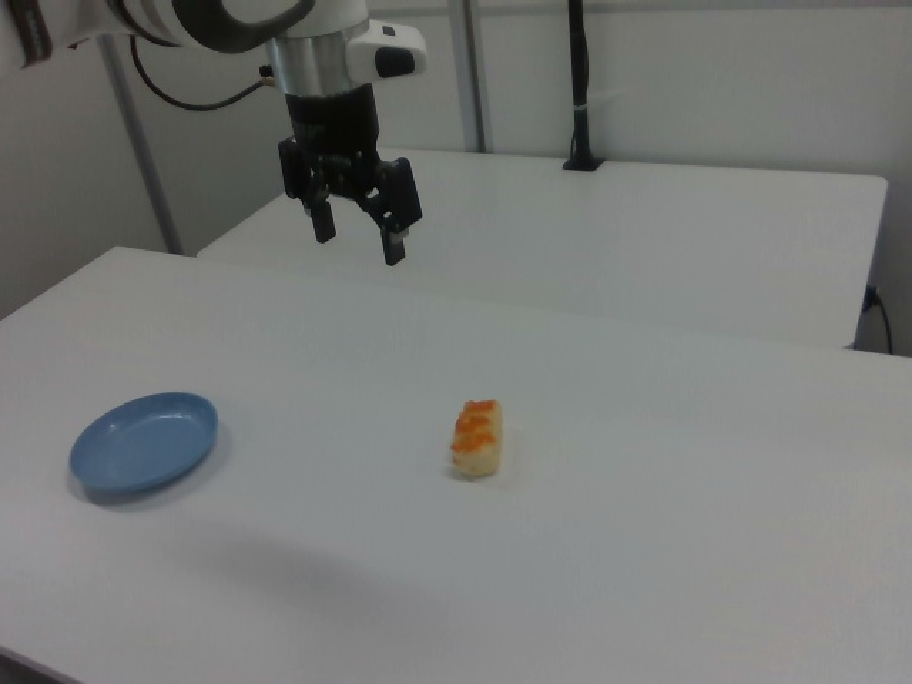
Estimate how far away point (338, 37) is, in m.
0.68
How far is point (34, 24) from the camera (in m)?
0.62
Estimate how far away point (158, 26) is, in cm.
62.6
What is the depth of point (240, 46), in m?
0.63
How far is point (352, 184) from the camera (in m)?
0.77
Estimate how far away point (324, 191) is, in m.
0.82
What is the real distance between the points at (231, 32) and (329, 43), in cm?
9.6
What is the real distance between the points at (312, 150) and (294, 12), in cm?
13.3
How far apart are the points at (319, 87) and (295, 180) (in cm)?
14.3
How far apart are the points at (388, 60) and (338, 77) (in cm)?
4.4
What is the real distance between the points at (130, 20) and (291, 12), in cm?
12.6
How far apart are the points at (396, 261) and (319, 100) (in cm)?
15.9
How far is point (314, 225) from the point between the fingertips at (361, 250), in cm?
5.3
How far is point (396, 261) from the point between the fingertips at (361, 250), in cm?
5.3
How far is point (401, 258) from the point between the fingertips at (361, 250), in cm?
5.4
